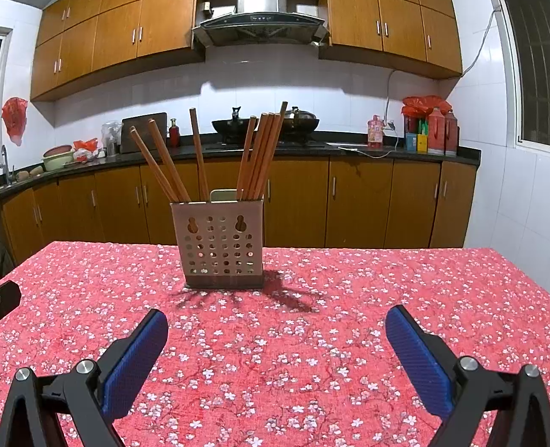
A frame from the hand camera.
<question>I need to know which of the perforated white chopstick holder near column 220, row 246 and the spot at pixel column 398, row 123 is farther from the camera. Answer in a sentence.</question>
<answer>In terms of distance to the camera, between the perforated white chopstick holder near column 220, row 246 and the spot at pixel column 398, row 123 the larger belongs to the spot at pixel column 398, row 123.</answer>
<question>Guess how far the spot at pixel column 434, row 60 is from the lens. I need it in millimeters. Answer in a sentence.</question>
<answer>The spot at pixel column 434, row 60 sits 1401 millimeters from the camera.</answer>
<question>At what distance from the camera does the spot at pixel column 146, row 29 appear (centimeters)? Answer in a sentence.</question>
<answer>From the viewpoint of this photo, the spot at pixel column 146, row 29 is 128.3 centimeters away.</answer>
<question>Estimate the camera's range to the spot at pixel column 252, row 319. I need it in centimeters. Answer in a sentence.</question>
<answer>The depth of the spot at pixel column 252, row 319 is 33.2 centimeters.</answer>
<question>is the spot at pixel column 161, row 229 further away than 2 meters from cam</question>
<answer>nope</answer>
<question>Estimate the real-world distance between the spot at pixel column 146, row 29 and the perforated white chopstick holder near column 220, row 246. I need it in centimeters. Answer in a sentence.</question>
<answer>Measured in 3D, the distance from the spot at pixel column 146, row 29 to the perforated white chopstick holder near column 220, row 246 is 184.7 centimeters.</answer>
